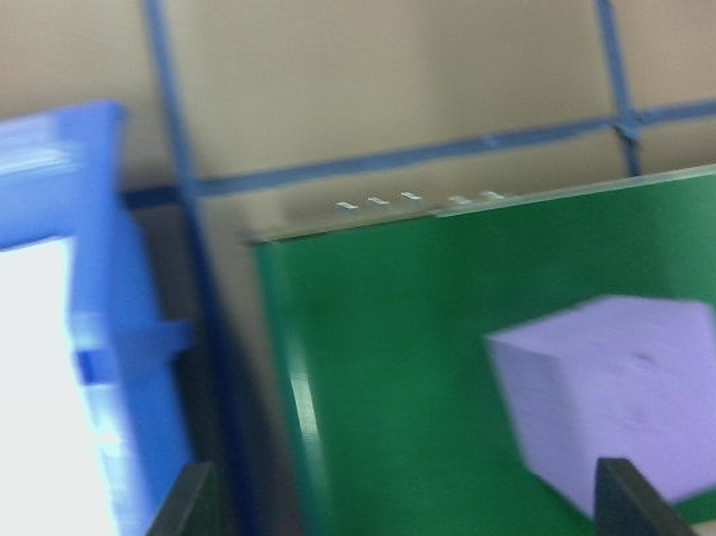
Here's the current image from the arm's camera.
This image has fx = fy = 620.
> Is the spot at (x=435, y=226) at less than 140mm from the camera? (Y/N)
N
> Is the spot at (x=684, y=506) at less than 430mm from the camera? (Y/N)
Y
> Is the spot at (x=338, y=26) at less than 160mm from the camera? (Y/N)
N
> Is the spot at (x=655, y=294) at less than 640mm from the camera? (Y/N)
Y
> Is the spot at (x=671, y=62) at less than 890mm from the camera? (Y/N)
Y
